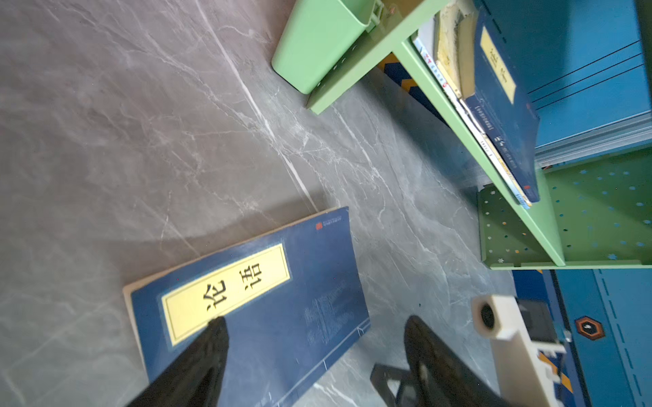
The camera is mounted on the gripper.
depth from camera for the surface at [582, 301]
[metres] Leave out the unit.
0.548

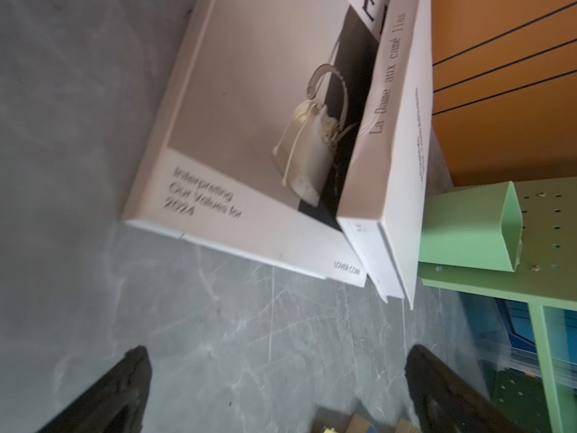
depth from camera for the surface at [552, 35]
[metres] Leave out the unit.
0.311

